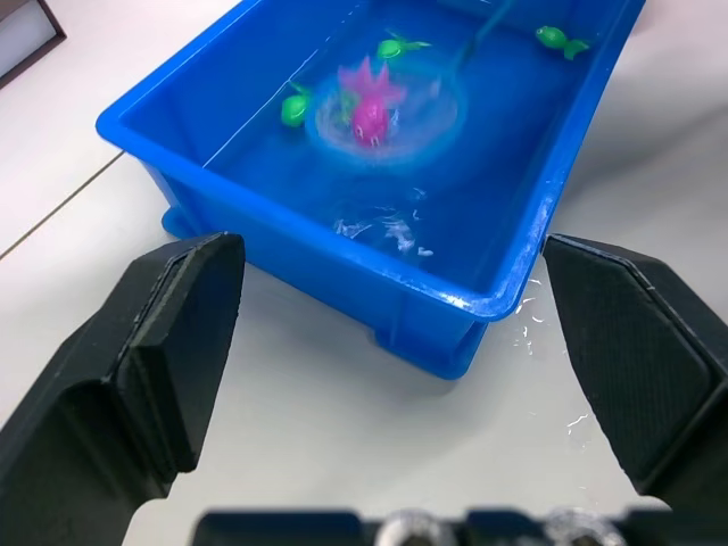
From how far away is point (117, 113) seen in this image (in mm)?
205

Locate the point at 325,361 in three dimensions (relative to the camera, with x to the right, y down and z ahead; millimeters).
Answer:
(-18, 45, 224)

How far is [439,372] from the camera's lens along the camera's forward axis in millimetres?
210

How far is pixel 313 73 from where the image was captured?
28.7 cm

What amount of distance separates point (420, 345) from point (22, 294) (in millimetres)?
226

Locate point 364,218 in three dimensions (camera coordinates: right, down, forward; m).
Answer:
(0.002, -0.028, 0.250)

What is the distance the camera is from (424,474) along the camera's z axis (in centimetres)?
19.6

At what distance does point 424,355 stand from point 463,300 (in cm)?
6.7

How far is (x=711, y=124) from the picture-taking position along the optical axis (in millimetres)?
301

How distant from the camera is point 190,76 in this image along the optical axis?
226 millimetres

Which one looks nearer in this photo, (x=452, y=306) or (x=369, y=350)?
(x=452, y=306)

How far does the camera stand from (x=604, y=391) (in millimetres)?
75

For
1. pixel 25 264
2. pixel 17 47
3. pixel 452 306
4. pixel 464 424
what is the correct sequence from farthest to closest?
pixel 17 47 → pixel 25 264 → pixel 464 424 → pixel 452 306

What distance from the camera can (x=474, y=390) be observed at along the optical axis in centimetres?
21.3

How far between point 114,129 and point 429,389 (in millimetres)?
187

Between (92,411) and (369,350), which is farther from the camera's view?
(369,350)

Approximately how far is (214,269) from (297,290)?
16.6 centimetres

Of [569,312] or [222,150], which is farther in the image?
[222,150]

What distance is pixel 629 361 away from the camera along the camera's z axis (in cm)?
6.9

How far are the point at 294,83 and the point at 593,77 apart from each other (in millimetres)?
171

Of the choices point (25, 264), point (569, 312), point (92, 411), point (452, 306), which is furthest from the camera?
point (25, 264)

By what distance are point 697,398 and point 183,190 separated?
198mm

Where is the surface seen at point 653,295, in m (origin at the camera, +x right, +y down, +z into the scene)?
(0.044, 0.004, 0.066)
